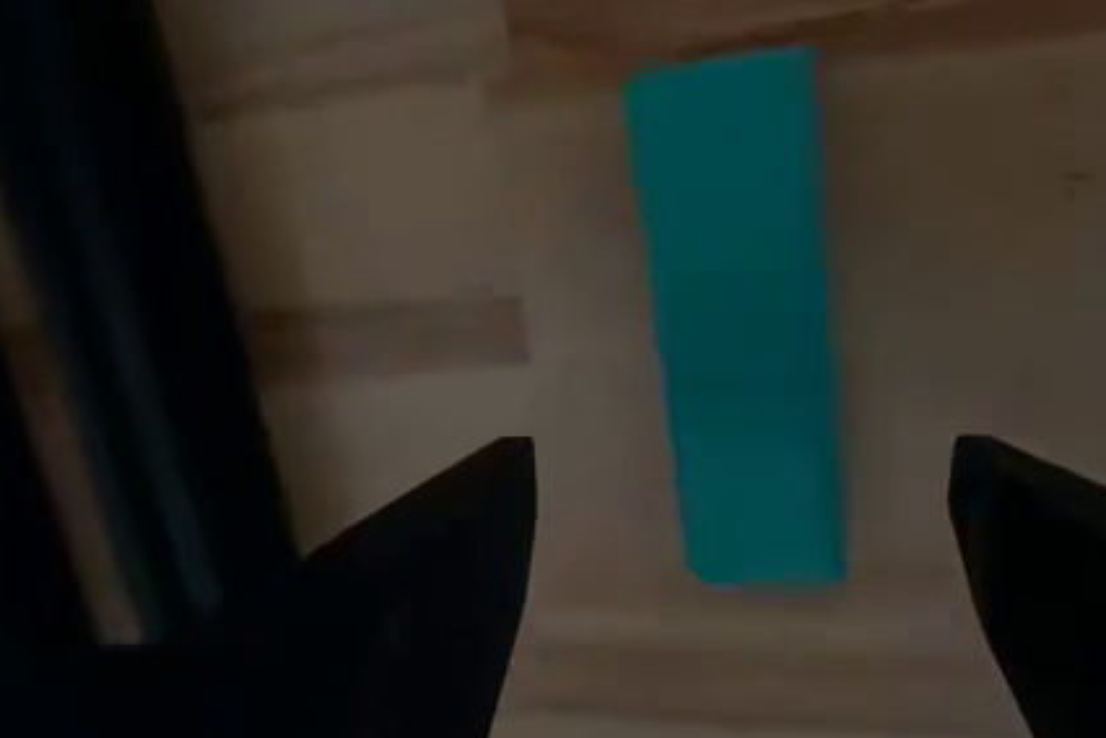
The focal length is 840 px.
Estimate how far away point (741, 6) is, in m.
0.124
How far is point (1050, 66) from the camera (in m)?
0.119
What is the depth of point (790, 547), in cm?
13.5
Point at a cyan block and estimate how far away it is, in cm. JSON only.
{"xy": [733, 323], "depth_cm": 12.8}
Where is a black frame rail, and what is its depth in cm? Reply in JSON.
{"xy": [63, 245], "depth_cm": 14.3}
